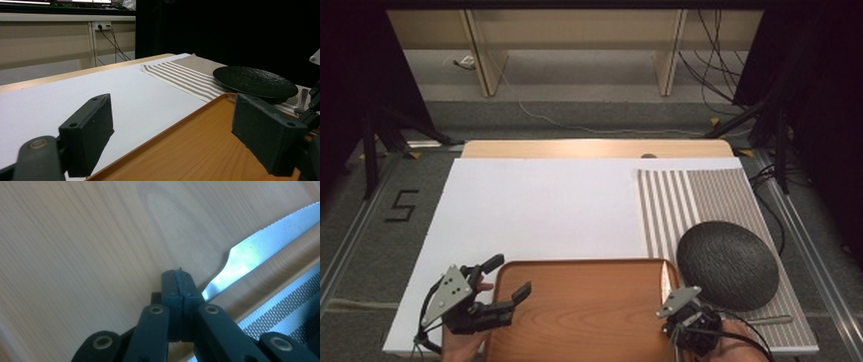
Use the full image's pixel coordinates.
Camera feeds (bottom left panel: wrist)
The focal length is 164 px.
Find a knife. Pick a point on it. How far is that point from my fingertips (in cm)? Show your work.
Where the fingertips would meet: pixel (172, 284), depth ≈ 11.2 cm
Knife: pixel (264, 243), depth ≈ 11.6 cm
Forward = object depth − fingertip depth = 11.6 − 11.2 = 0.4 cm
Right of the fingertips ≈ 6.6 cm
Down from the fingertips ≈ -2.8 cm
Total distance = √(forward² + right² + down²) = √(0.4² + 6.6² + (-2.8)²) = 7.2 cm
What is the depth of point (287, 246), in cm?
12.0
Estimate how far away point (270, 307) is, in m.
0.119
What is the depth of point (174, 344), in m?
0.096
